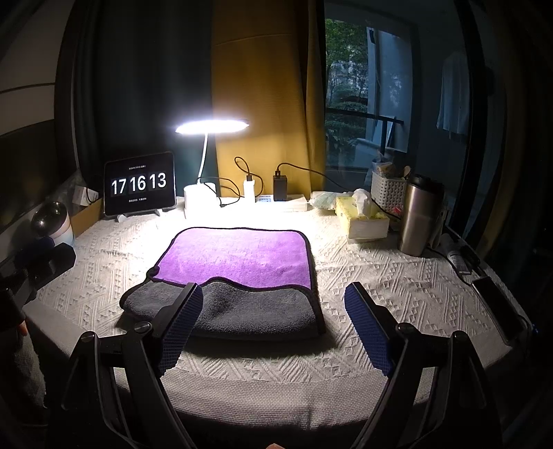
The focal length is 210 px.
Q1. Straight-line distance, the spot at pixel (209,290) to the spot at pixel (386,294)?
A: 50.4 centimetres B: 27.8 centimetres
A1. B

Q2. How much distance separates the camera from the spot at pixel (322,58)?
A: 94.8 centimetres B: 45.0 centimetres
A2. B

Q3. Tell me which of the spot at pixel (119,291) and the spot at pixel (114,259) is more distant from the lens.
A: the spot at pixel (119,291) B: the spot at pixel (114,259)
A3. B

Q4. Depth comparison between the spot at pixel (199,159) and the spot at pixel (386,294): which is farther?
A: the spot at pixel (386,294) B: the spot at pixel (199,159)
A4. B

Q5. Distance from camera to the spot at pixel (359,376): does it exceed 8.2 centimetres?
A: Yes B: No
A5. A

